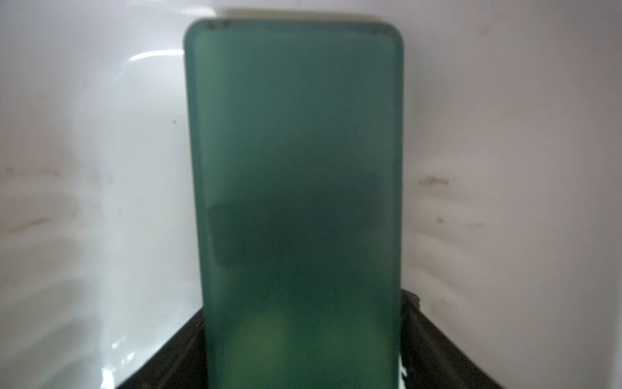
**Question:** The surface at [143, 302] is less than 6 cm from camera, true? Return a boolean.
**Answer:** False

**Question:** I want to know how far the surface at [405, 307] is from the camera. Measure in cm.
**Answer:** It's about 8.6 cm away.

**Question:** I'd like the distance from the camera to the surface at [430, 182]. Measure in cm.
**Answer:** Somewhere near 10.8 cm.

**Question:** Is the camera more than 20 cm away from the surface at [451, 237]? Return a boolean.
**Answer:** False

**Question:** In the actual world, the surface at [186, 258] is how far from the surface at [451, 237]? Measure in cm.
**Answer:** Approximately 12.8 cm.

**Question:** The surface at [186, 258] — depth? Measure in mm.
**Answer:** 93 mm.

